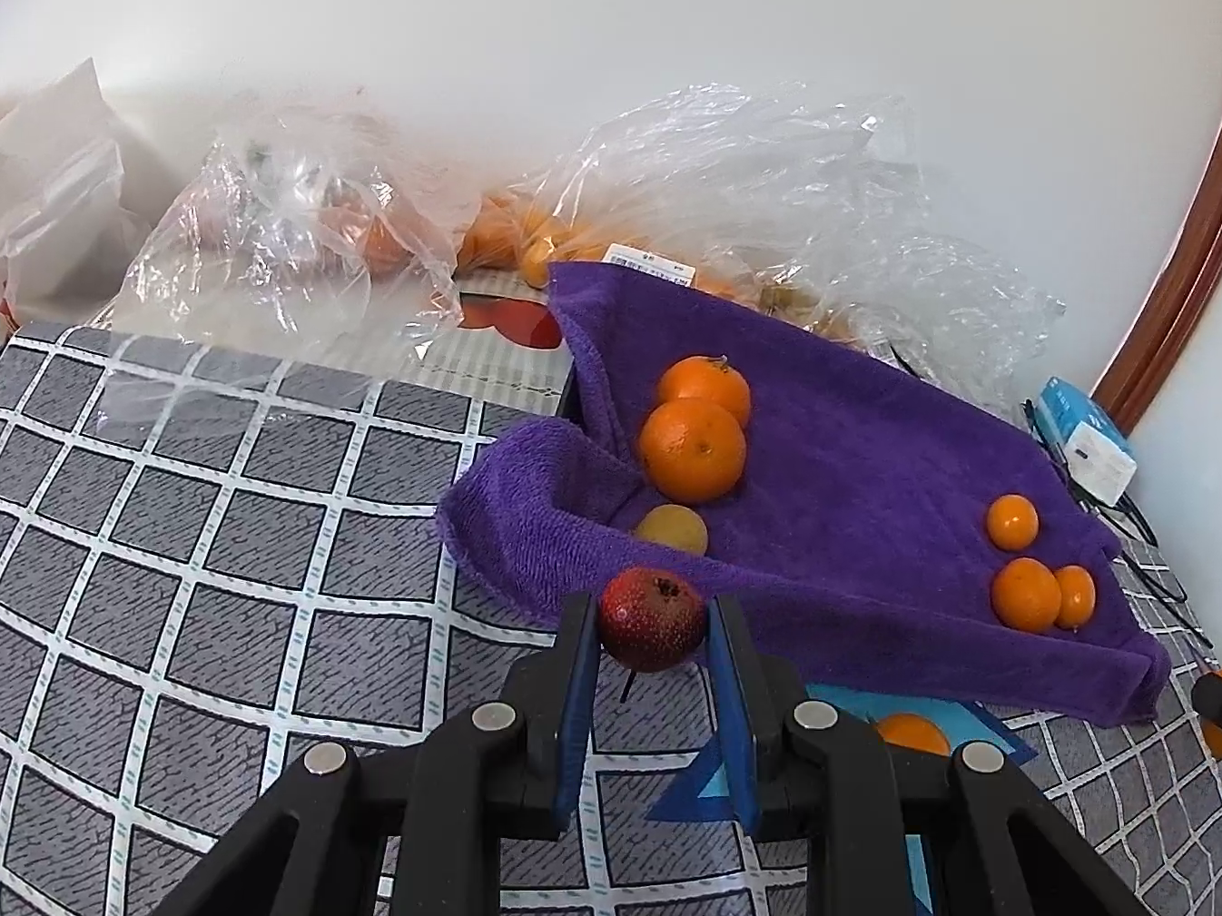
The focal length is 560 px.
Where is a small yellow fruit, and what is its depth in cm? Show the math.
Position in the image: (677, 527)
Edge pixels: (645, 517), (707, 536)
Apparent size = √((707 - 645)² + (536 - 517)²) = 65 px
Real size ≈ 2.1 cm
Depth = focal length · real size / apparent size = 560 · 2.1 / 65 = 18.1 cm
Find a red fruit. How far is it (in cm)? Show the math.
Position in the image: (652, 614)
Edge pixels: (652, 568), (652, 672)
Apparent size = 672 - 568 = 104 px
Real size ≈ 2.2 cm
Depth = focal length · real size / apparent size = 560 · 2.2 / 104 = 11.8 cm
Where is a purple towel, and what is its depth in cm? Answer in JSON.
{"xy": [859, 560], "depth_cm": 22.6}
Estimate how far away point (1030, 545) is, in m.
0.29
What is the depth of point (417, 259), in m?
0.23
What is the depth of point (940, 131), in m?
0.37
